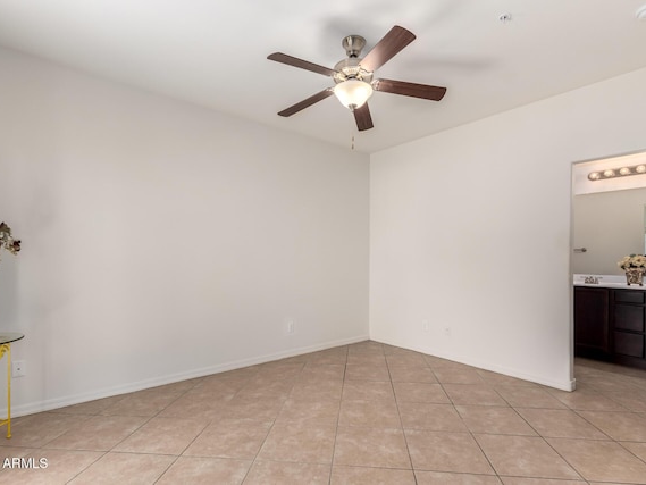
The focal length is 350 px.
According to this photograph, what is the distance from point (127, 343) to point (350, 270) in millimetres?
2558

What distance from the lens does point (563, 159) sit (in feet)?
9.61

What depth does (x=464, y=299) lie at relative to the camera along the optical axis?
3.63 m

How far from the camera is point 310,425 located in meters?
2.31

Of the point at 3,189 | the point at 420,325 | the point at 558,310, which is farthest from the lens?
the point at 420,325

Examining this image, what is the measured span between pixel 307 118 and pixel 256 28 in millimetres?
1386

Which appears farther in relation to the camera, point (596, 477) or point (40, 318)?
point (40, 318)

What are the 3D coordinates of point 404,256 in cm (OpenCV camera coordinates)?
(101, 17, 424)

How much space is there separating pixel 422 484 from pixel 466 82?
2.78 meters

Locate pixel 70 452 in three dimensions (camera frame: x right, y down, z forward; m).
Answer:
(-1.44, 1.20, 2.01)

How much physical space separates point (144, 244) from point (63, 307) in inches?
28.3

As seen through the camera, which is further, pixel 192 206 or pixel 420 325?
pixel 420 325

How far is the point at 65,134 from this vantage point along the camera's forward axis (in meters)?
2.66

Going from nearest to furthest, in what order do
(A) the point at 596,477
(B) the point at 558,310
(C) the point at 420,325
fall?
(A) the point at 596,477, (B) the point at 558,310, (C) the point at 420,325

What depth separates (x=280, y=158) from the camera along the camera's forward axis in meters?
3.86

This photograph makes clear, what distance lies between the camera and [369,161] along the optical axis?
4.72 metres

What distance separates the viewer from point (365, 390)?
291cm

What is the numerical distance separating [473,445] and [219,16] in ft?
9.76

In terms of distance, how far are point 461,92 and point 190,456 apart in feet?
10.8

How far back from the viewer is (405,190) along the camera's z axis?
4.25 m

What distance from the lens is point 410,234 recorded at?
13.7 feet

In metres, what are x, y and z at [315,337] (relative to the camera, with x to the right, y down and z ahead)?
(-0.09, 1.13, 4.09)

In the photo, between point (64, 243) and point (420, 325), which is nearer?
point (64, 243)
